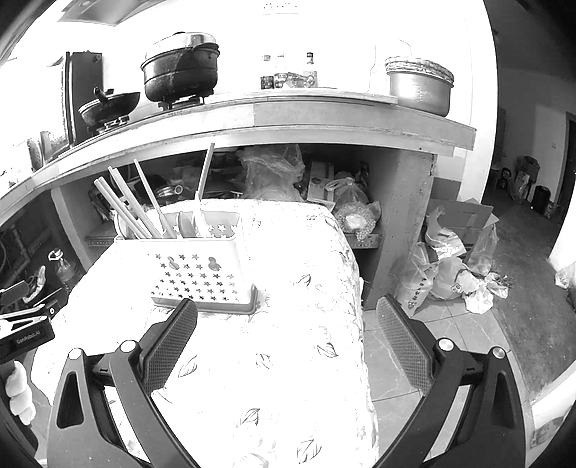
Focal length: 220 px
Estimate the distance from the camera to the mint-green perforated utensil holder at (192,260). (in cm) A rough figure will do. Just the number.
25
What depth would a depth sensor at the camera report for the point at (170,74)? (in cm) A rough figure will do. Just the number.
47
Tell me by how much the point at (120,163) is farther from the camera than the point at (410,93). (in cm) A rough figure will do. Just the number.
11
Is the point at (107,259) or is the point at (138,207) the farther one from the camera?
point at (107,259)
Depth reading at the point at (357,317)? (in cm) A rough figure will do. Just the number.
32
